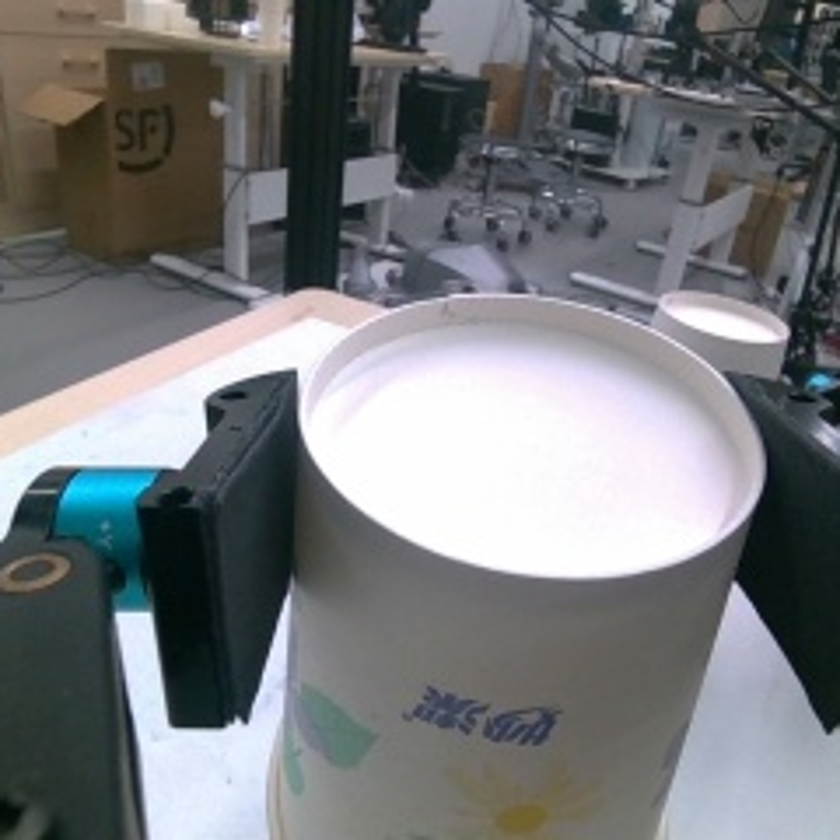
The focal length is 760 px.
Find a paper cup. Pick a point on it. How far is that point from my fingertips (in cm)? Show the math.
Where the fingertips would meet: at (511, 461), depth ≈ 11.2 cm
Paper cup: at (715, 323), depth ≈ 30.1 cm
Ahead = object depth − fingertip depth = 30.1 − 11.2 = 18.9 cm
Right of the fingertips ≈ 9.9 cm
Down from the fingertips ≈ -4.3 cm
Distance = √(ahead² + right² + down²) = √(18.9² + 9.9² + (-4.3)²) = 21.8 cm
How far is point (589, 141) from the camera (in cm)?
379.1
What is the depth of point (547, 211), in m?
3.705
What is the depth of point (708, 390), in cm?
9.5
